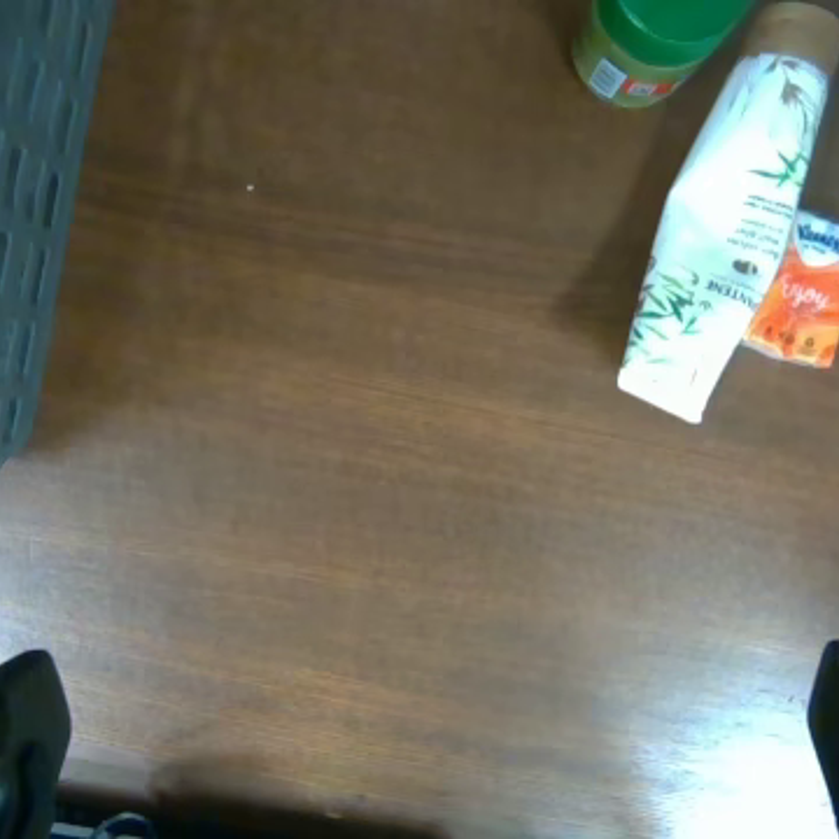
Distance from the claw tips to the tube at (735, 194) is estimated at 14.2 in.
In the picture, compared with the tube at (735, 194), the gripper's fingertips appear lower.
